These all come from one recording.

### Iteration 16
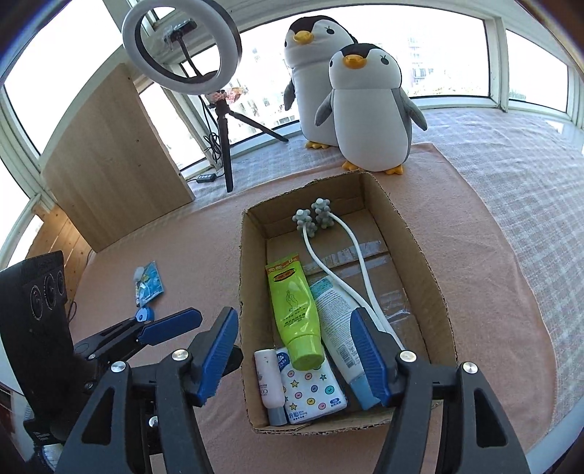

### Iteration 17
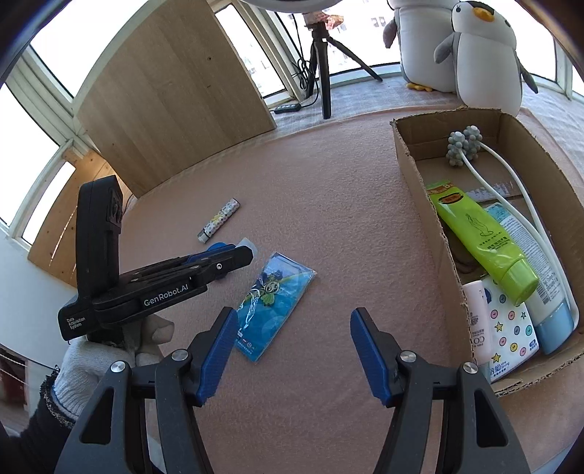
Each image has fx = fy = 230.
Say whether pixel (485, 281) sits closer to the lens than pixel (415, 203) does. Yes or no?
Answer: yes
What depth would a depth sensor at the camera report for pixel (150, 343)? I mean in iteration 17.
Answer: 153 millimetres
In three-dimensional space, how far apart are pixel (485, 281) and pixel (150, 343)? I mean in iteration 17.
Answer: 268 millimetres
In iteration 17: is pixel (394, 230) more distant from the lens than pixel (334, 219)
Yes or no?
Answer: no
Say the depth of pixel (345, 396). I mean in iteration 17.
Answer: 157 millimetres
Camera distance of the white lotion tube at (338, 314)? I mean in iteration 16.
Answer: 199 millimetres
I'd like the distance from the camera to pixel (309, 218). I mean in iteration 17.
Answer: 261 millimetres
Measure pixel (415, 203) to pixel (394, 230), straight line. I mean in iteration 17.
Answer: 39 millimetres
